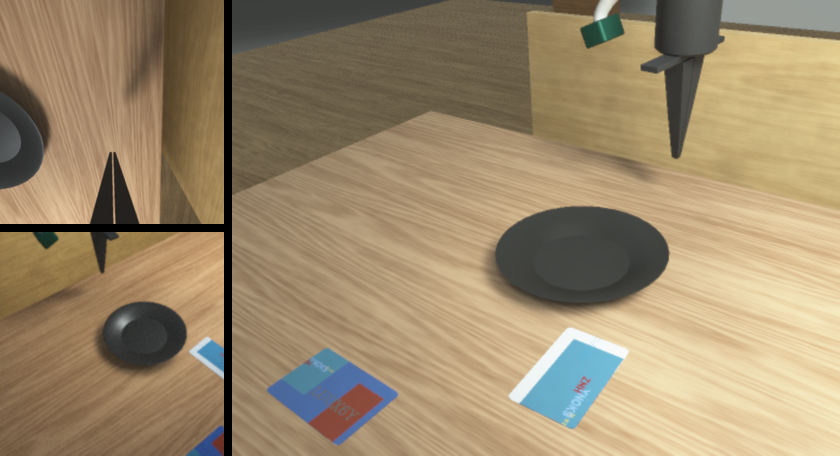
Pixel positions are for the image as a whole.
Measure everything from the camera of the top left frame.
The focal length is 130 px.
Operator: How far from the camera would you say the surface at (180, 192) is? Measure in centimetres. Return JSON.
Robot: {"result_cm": 140.1}
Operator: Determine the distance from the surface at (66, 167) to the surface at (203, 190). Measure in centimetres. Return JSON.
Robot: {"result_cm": 65.8}
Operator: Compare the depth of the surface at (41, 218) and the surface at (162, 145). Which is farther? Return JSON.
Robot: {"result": "surface at (162, 145)"}
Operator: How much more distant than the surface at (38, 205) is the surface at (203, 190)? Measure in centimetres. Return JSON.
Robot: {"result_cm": 34.7}
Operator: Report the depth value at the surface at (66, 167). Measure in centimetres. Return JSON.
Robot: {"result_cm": 20.5}
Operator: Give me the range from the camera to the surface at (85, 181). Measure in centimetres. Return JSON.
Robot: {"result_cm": 21.9}
